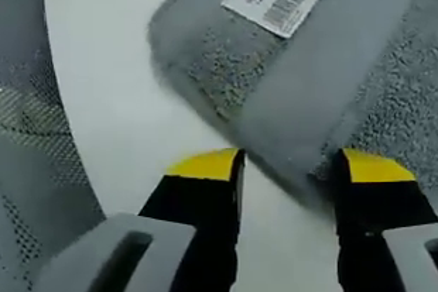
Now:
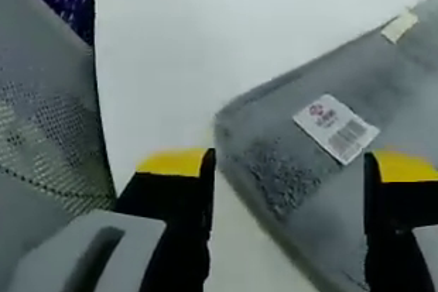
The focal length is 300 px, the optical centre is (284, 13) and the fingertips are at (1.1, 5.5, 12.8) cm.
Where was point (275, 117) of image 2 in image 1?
[204, 7]
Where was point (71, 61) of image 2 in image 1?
[26, 9]
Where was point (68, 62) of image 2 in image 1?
[23, 11]
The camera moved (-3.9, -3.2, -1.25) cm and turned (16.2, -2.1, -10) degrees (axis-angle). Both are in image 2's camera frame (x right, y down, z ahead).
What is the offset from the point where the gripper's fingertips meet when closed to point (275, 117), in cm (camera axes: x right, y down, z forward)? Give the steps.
In image 1: (204, 7)
Lens distortion: small
Corrected for the turn = (204, 7) rotated by (-16.2, 2.1, 10) degrees = (208, 79)
Parallax in x = 208 - 275 = -67 px
Pixels from centre = 208 - 284 = -76 px
Depth = (focal length * move right - pixels from centre * move ahead) / parallax = (300 * (-3.9) - (-76) * (-1.25)) / (-67) = (-1170 - 95) / (-67) = -1265 / (-67) = 18.9 cm
Right of the camera ≈ -0.6 cm
Down from the camera ≈ 6.8 cm
From the fingertips = (right, down, depth) - fingertips = (-0.6, 6.8, 18.9) - (1.1, 5.5, 12.8) = (-1.7, 1.3, 6.1) cm
Is that point where the fingertips would close? no
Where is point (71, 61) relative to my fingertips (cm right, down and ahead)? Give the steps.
In image 1: (26, 9)
Lens distortion: too large to triangulate
Estimated depth ≈ 19.6 cm
Right of the camera ≈ -17.3 cm
Down from the camera ≈ 3.9 cm
From the fingertips = (right, down, depth) - fingertips = (-17.3, 3.9, 19.6) - (1.1, 5.5, 12.8) = (-18.4, -1.6, 6.8) cm
Is that point where the fingertips would close? no
